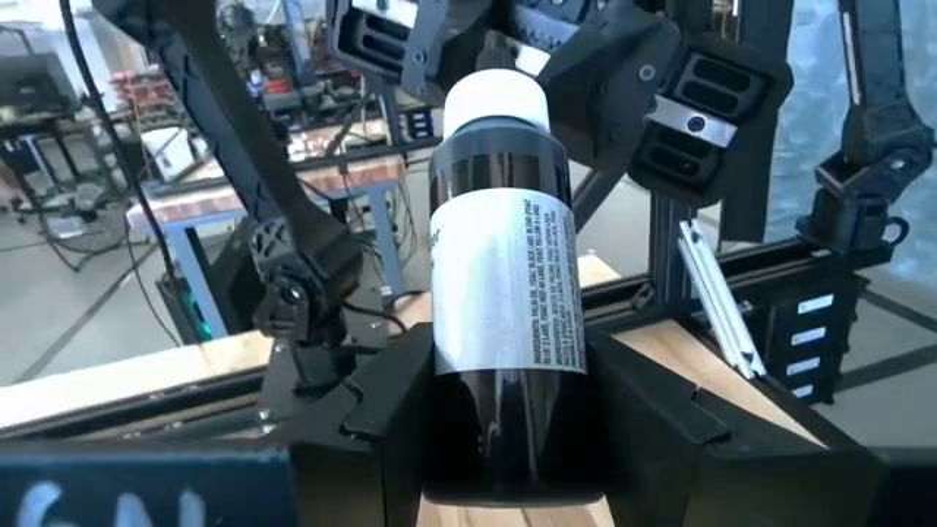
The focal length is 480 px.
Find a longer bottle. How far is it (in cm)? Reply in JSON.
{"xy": [513, 439], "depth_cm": 8.2}
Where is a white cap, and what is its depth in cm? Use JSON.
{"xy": [495, 94], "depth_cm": 11.1}
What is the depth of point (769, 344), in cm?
56.5
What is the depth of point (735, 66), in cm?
18.0
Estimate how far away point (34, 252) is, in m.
3.762
